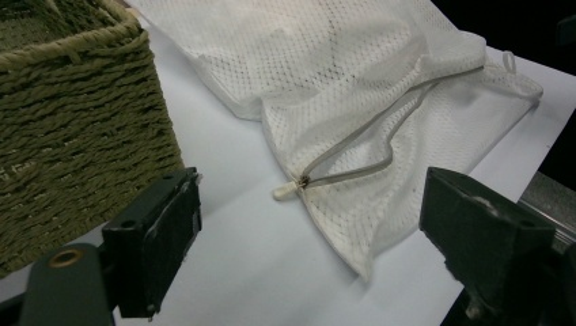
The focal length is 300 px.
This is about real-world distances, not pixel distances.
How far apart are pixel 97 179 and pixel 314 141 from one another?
0.17m

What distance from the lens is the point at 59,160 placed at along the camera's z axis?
153 mm

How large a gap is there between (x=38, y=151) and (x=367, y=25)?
0.913ft

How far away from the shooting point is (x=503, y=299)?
0.06 m

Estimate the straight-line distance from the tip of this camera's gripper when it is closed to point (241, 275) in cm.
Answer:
10.6

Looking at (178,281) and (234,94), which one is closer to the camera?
(178,281)

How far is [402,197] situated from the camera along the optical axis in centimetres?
24.4

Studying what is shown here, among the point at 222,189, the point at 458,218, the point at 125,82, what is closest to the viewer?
the point at 458,218

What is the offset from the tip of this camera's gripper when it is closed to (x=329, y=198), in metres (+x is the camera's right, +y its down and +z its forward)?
(0.023, 0.021, 0.118)

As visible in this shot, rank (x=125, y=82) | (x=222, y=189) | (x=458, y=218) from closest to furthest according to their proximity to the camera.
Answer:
(x=458, y=218), (x=125, y=82), (x=222, y=189)

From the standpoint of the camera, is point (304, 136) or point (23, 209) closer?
point (23, 209)

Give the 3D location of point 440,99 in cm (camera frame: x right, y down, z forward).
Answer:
(17.7, -7.4, 34.1)

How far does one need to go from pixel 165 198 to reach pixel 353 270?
0.15 meters

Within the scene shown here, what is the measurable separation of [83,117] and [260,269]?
5.25 inches

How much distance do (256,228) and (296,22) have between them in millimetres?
213

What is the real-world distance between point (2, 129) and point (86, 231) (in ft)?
0.29

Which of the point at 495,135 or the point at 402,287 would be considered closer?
the point at 402,287

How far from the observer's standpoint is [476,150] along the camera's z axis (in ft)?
0.97

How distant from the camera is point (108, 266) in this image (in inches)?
2.57

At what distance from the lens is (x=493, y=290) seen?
0.218 feet

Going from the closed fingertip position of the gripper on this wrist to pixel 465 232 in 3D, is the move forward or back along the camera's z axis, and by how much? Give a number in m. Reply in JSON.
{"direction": "back", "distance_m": 0.038}

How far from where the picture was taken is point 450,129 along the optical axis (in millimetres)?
311

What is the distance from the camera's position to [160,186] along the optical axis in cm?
8.7

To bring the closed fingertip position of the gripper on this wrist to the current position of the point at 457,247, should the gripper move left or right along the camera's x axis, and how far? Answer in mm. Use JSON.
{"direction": "right", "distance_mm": 36}

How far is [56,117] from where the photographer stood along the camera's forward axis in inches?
5.50

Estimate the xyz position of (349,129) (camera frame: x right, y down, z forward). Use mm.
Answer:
(59, -32, 283)

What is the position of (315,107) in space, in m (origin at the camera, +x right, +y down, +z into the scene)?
(0.026, -0.052, 0.277)
